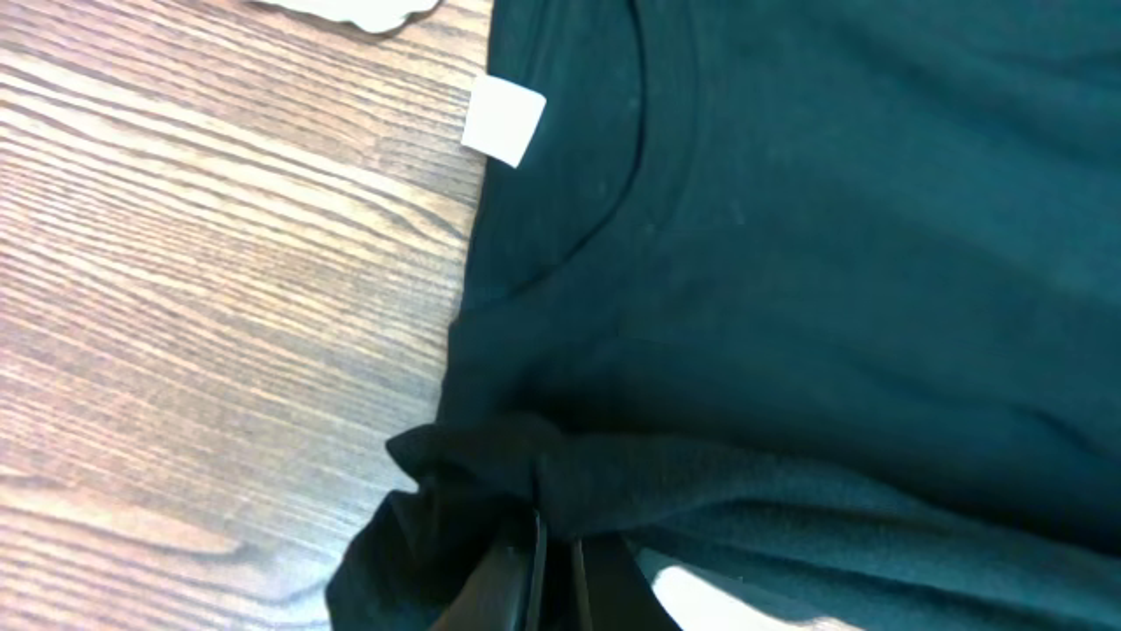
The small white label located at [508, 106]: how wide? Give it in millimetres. Roughly 25mm.
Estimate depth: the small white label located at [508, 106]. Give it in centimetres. Roughly 20.9cm.
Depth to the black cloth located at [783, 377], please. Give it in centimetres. Roughly 22.5cm.
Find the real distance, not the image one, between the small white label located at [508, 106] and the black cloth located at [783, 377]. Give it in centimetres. Roughly 14.8cm.
